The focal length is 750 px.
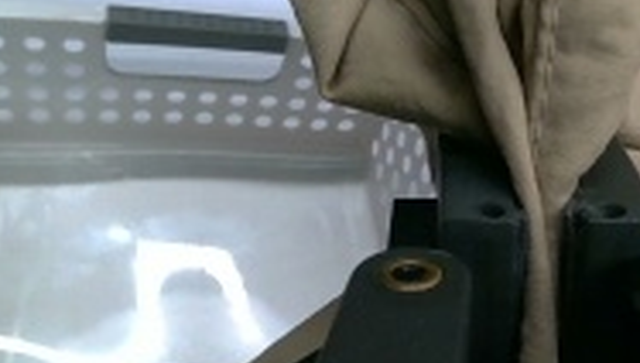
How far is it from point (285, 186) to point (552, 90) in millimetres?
331

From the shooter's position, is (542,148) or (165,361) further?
(165,361)

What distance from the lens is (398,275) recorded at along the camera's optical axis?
0.078 meters

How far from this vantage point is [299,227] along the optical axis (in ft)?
1.323

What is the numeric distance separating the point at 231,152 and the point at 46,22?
0.117 metres

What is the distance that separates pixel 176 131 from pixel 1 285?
0.105m

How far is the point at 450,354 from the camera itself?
0.209 ft

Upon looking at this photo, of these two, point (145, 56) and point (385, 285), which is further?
point (145, 56)

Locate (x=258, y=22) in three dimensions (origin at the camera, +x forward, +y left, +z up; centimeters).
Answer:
(35.5, 2.7, 7.4)

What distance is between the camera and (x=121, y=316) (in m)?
0.361

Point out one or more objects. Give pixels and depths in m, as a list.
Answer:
- dark handle (196, 29): 0.348 m

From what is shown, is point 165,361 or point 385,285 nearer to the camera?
point 385,285

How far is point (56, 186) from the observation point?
385 mm

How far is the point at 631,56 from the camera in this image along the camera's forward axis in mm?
86

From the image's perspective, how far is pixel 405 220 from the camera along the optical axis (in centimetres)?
9.8

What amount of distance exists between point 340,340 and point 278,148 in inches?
13.85

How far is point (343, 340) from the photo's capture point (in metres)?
0.068

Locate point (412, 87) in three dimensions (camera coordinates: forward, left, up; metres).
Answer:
(0.100, -0.013, 0.013)
